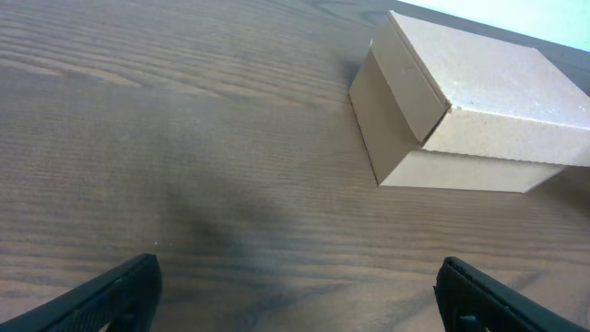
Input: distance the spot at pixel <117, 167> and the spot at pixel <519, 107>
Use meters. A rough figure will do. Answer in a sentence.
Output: It's about 0.34 meters.
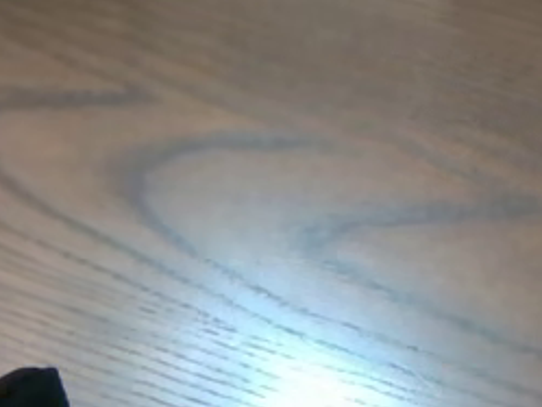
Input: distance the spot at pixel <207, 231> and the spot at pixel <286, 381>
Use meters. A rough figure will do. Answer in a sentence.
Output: It's about 0.08 meters.
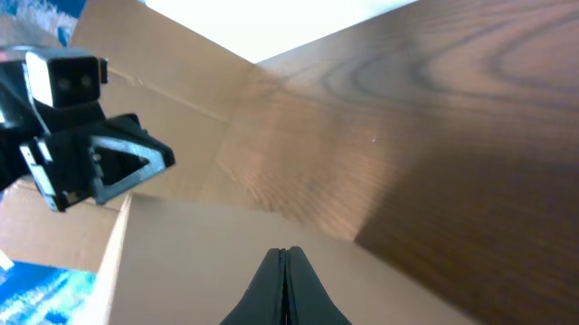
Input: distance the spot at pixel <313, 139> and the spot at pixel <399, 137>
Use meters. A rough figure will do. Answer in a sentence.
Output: It's about 0.17 meters.
